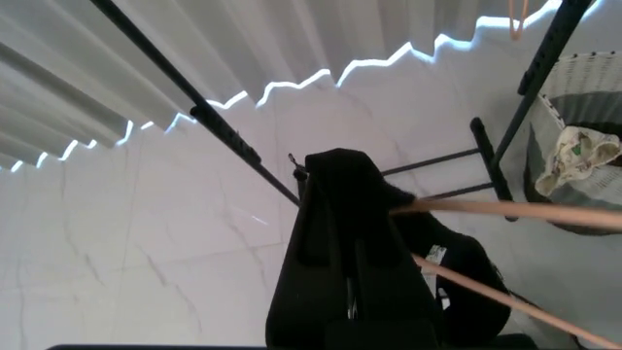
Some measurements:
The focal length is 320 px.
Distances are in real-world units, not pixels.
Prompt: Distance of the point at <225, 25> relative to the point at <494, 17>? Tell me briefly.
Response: Estimated: 107 cm.

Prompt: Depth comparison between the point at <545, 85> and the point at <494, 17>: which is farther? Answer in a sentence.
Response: It's the point at <494, 17>.

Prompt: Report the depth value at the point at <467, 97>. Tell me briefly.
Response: Roughly 124 cm.

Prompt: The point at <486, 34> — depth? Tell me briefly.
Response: Around 129 cm.

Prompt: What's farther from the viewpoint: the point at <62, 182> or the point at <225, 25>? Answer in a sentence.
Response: The more distant is the point at <62, 182>.

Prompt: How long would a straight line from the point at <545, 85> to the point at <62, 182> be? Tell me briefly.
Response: Looks like 219 cm.

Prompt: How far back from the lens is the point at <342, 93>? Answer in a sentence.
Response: The depth is 141 cm.

